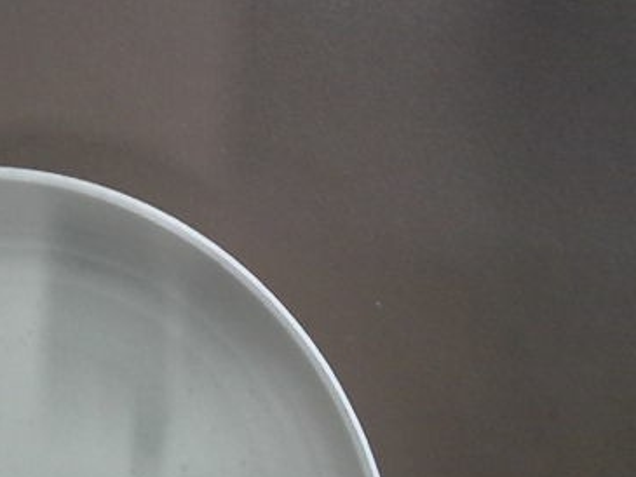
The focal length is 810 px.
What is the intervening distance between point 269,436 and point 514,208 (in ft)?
0.285

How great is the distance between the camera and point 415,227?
8.47 inches

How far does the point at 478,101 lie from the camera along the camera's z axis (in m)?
0.214

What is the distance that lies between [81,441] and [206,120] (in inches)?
3.68

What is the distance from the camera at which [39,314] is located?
0.213 metres

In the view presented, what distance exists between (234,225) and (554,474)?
0.346 ft

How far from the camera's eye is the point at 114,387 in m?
0.214

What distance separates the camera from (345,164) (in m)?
0.216

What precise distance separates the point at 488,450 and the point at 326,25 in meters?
0.120

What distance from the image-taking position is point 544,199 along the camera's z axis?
0.214 m

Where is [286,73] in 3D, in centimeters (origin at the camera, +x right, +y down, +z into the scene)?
(-0.8, -4.4, 21.6)

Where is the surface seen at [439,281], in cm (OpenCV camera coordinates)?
(3.2, 1.1, 21.5)

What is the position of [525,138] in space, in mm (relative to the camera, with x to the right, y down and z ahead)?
(53, -26, 214)

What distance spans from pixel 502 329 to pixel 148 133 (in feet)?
0.354

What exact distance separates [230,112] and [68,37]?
0.050 metres

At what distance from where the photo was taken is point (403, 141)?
0.705ft

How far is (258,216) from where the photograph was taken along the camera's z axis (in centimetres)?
21.7

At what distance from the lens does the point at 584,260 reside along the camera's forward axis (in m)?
0.214
